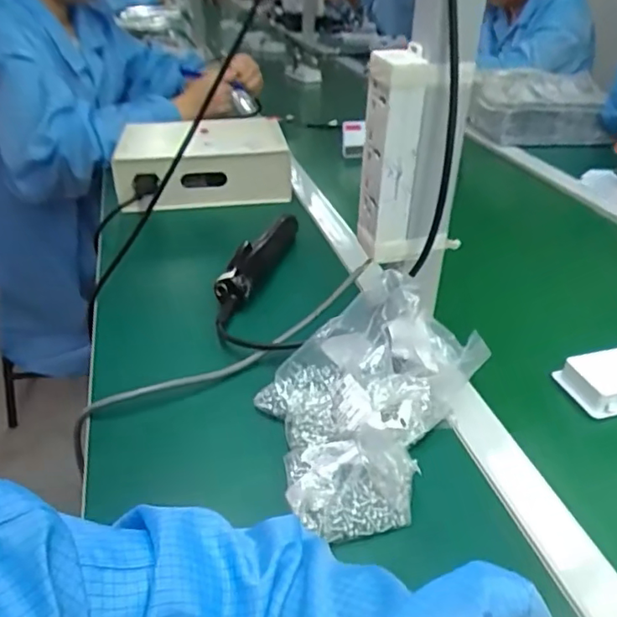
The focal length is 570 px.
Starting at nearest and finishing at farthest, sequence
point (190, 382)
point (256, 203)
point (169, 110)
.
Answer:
point (190, 382) < point (256, 203) < point (169, 110)

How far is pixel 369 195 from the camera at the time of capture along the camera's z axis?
21.02 inches

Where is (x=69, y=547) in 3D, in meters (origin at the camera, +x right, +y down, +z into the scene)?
(-0.097, 0.097, 0.231)

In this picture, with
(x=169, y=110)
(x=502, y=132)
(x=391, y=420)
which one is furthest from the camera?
(x=502, y=132)

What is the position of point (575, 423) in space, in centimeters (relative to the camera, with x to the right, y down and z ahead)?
(50.4, 21.8, 107.4)

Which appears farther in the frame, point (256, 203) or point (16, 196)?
point (16, 196)

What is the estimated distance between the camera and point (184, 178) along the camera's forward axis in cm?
88.3

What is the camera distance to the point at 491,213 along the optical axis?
1244 millimetres

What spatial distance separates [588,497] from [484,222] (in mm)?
590

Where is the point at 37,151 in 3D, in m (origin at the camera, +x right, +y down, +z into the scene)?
(-0.520, -0.301, 1.090)

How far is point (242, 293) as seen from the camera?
63.1cm

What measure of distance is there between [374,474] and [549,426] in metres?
0.827

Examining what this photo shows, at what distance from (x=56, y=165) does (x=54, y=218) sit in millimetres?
258

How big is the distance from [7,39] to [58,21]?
17.3cm

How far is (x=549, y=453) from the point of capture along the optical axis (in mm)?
1124

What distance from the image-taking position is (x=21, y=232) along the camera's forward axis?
131.9 cm

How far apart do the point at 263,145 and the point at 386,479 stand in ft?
2.004

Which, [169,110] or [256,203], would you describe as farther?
[169,110]

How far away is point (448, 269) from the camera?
134.3 cm

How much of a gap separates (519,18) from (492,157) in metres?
0.900

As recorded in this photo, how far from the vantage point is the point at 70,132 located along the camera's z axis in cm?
106.8

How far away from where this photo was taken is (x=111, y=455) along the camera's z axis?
0.484 m

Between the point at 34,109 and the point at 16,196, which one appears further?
the point at 16,196
